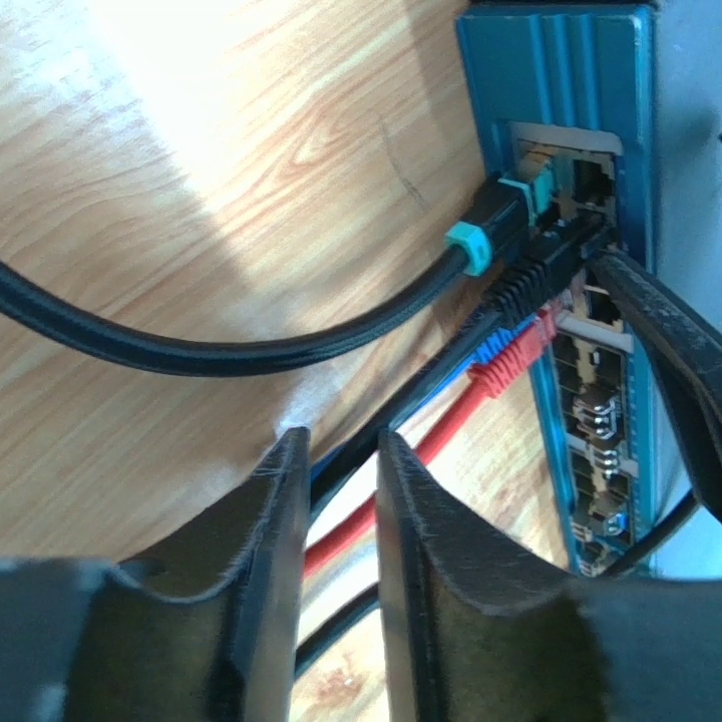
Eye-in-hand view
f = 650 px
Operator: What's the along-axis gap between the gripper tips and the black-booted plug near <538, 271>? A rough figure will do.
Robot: 3 centimeters
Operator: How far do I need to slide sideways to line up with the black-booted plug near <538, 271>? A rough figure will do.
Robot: 5 centimeters to the right
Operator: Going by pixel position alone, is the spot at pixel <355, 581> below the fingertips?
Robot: yes
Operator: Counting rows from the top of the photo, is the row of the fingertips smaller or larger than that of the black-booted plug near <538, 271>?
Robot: larger
